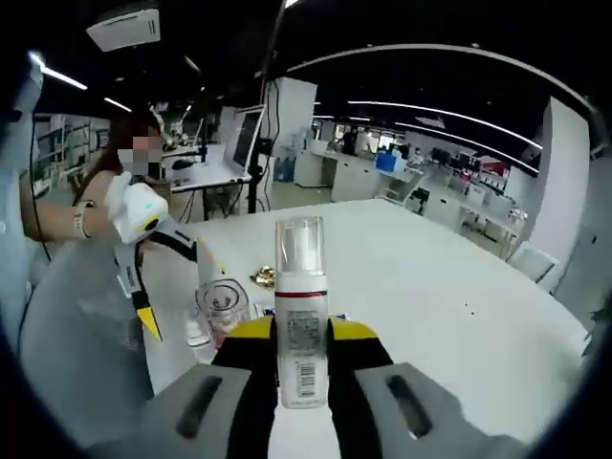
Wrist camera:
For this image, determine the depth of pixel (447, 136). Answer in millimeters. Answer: Roughly 3779 mm.
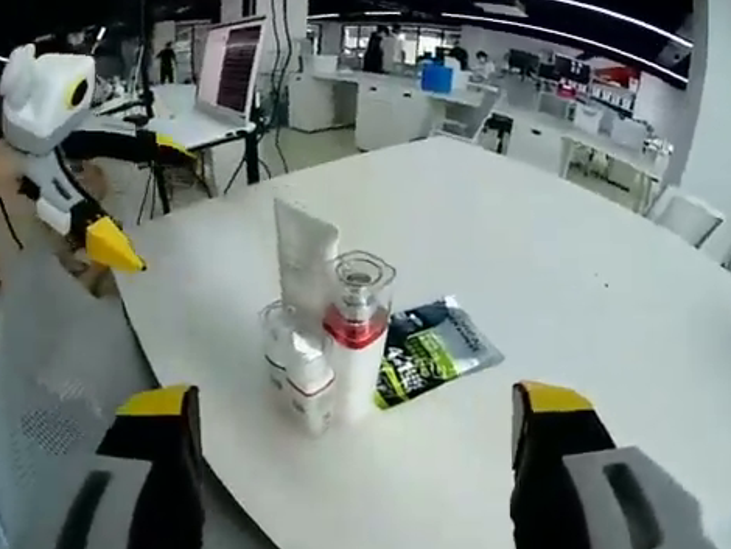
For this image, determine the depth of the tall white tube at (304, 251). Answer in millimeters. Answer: Roughly 213 mm.
